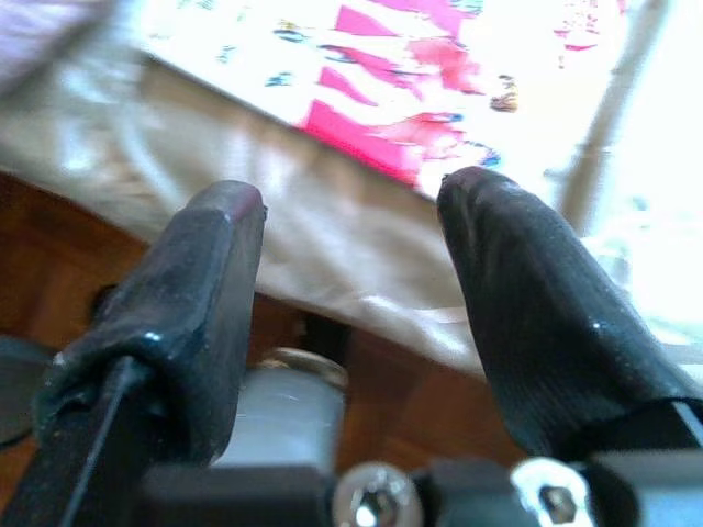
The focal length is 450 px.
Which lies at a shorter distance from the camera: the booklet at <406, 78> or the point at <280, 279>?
The closer one is the booklet at <406, 78>.
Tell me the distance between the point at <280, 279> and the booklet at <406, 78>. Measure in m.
About 0.135 m apart.
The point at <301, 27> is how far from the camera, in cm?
I'd say 21.4 cm.
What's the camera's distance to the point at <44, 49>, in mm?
About 211 mm.
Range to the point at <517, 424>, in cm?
Roughly 6.9 cm from the viewpoint.
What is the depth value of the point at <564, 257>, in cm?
6.1 cm, roughly.
